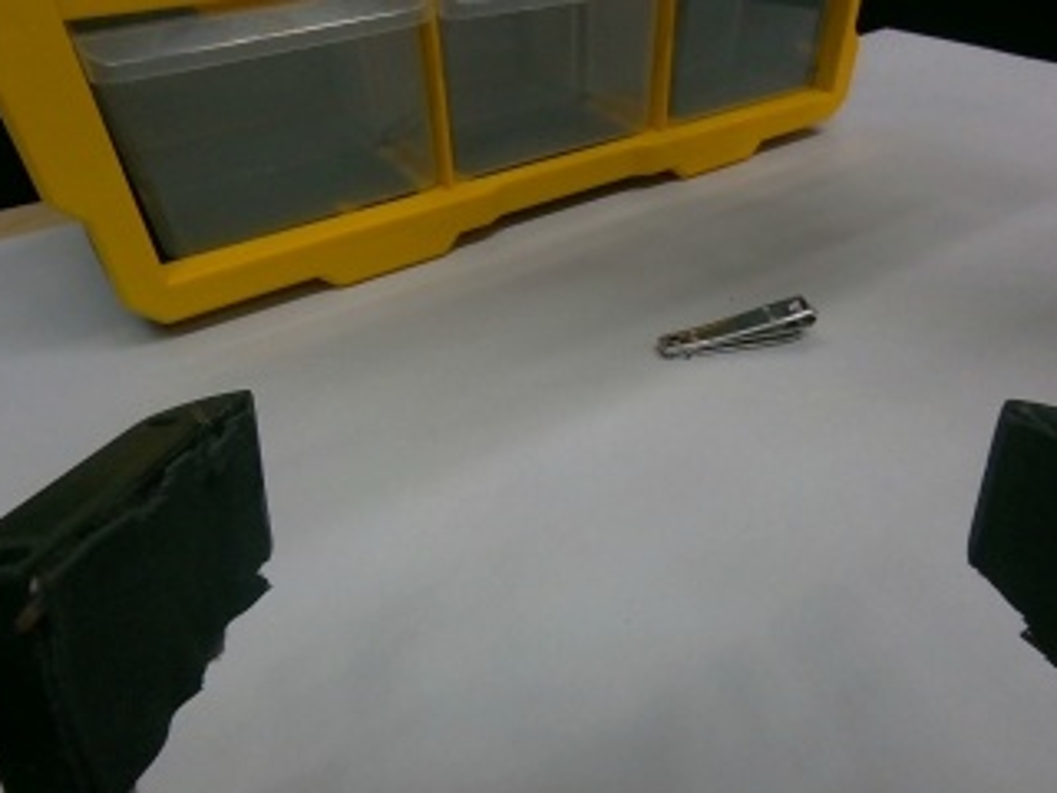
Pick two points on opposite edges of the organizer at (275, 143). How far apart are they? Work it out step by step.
True size ≈ 31.7 cm
Opposite edges: (24, 161), (738, 161)
Apparent size = 738 - 24 = 714 px
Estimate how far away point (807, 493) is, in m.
0.209
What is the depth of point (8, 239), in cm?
33.8
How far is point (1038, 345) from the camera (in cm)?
26.2
